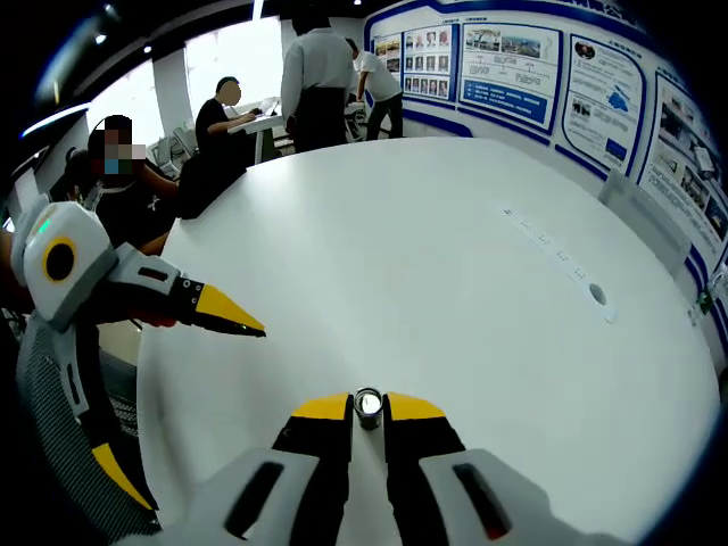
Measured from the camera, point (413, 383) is 180 mm away.
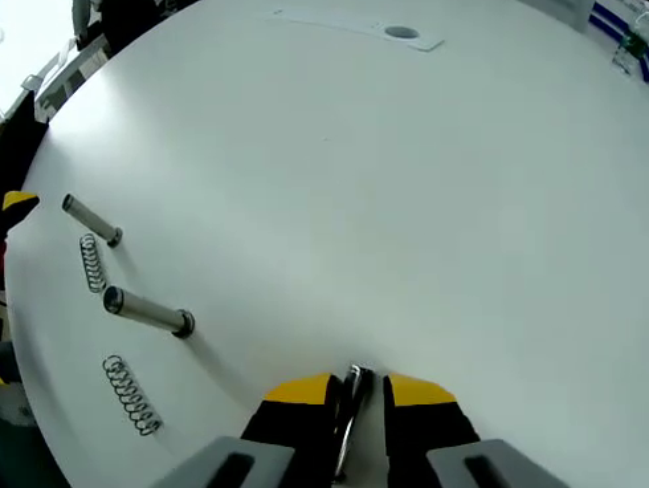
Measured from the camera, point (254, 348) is 133 mm away.
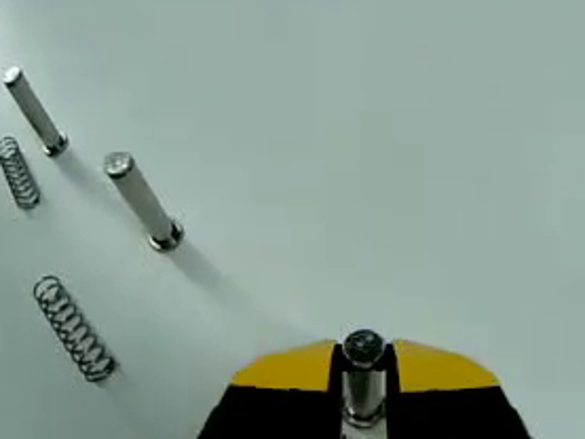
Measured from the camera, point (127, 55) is 275 mm away.
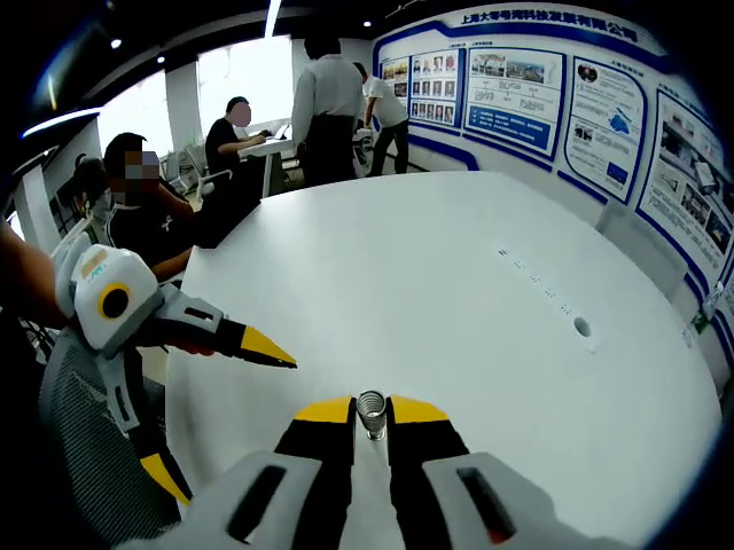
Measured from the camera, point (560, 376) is 225 mm away.
